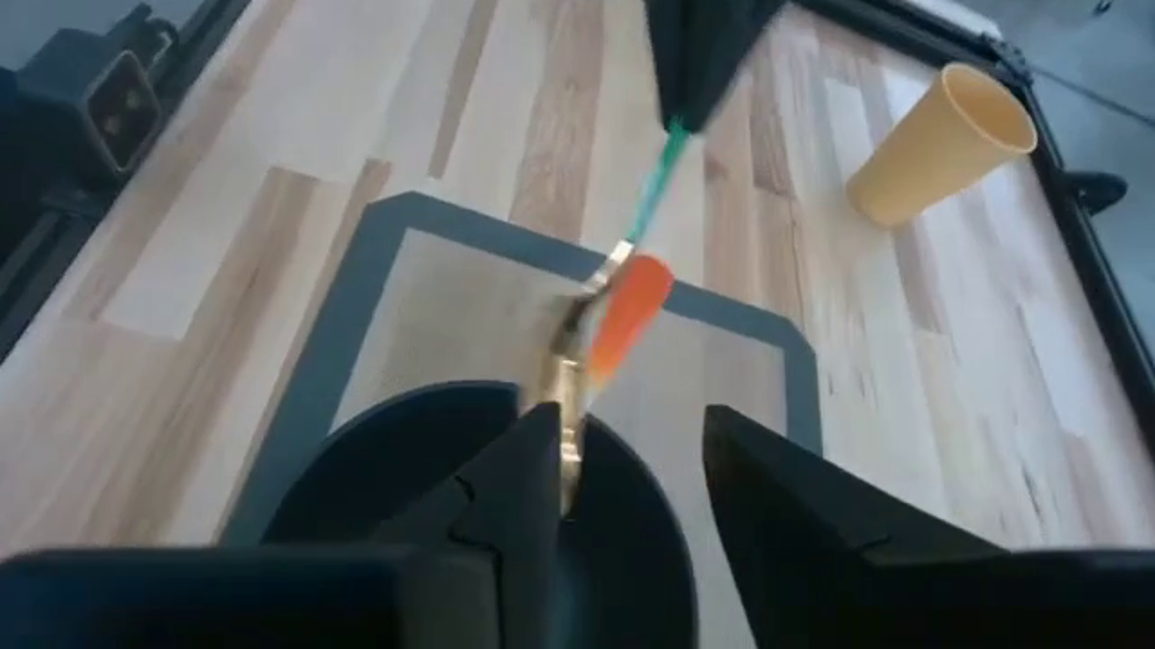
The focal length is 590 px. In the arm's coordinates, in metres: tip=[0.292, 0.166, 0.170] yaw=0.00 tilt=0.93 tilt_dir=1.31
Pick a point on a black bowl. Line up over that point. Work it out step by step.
Black bowl: pixel (627, 604)
Spot straight below the gripper: (470, 566)
Error right in the picture ≈ 0.049 m
Error up in the picture ≈ -0.019 m
Picture right, in the arm's axes = (cos(yaw), sin(yaw)) = (cos(0.00), sin(0.00)) = (1.000, 0.000)
Picture up, in the arm's axes = (-sin(yaw), cos(yaw)) = (0.000, 1.000)
Move = error right × picture right + error up × picture up = 0.049 × (1.000, 0.000) + (-0.019) × (0.000, 1.000) = (0.049, -0.019) m
Goal = tip + move = (0.292, 0.166) + (0.049, -0.019) = (0.341, 0.147) m
Length of the move = √(0.049² + (-0.019)²) = 0.053 m
Lined up to begin with (within 0.02 m)? 0.053 ≥ 0.02, so no
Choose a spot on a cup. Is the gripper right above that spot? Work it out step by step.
Cup: pixel (964, 128)
Spot straight below the gripper: (470, 566)
Error right in the picture ≈ 0.288 m
Error up in the picture ≈ 0.274 m
Picture right, in the arm's axes = (cos(yaw), sin(yaw)) = (cos(0.00), sin(0.00)) = (1.000, 0.000)
Picture up, in the arm's axes = (-sin(yaw), cos(yaw)) = (0.000, 1.000)
Move = error right × picture right + error up × picture up = 0.288 × (1.000, 0.000) + 0.274 × (0.000, 1.000) = (0.288, 0.274) m
Goal = tip + move = (0.292, 0.166) + (0.288, 0.274) = (0.580, 0.440) m
Length of the move = √(0.288² + 0.274²) = 0.398 m
Lined up (within 0.02 m)? 0.398 ≥ 0.02, so no
